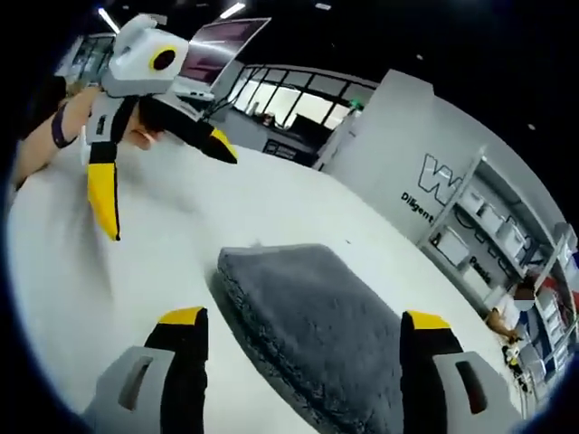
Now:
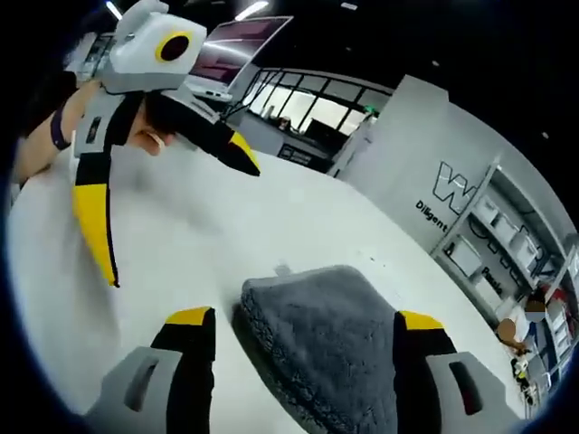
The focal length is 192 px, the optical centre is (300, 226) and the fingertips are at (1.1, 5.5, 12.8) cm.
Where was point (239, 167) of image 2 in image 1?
[218, 157]
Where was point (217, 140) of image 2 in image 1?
[200, 135]
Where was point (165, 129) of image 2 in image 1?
[155, 128]
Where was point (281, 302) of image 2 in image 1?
[257, 271]
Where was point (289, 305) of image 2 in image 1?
[265, 274]
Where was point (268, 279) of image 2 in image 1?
[242, 249]
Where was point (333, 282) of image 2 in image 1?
[307, 258]
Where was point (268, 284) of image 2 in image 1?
[242, 253]
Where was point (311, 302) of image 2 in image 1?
[287, 274]
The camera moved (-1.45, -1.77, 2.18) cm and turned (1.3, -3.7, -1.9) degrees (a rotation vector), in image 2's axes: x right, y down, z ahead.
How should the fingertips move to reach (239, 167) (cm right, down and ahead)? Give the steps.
Match in image 1: (218, 157)
Lens distortion: too large to triangulate
Estimated depth ≈ 19.4 cm
Right of the camera ≈ -6.7 cm
Down from the camera ≈ -6.4 cm
From the fingertips = (right, down, depth) - fingertips = (-6.7, -6.4, 19.4) - (1.1, 5.5, 12.8) = (-7.8, -11.9, 6.6) cm
Between the fingers? no
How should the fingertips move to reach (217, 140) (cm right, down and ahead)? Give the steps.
Match in image 1: (200, 135)
Lens distortion: too large to triangulate
Estimated depth ≈ 16.3 cm
Right of the camera ≈ -8.2 cm
Down from the camera ≈ -8.5 cm
From the fingertips = (right, down, depth) - fingertips = (-8.2, -8.5, 16.3) - (1.1, 5.5, 12.8) = (-9.3, -14.0, 3.5) cm
Between the fingers? no
